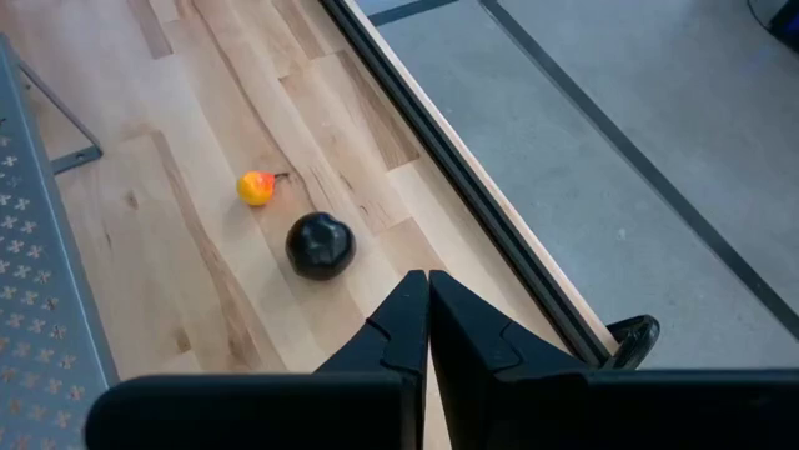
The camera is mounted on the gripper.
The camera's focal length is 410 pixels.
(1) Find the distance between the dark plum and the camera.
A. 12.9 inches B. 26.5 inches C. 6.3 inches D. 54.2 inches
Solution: A. 12.9 inches
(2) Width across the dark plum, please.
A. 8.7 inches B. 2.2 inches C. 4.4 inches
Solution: B. 2.2 inches
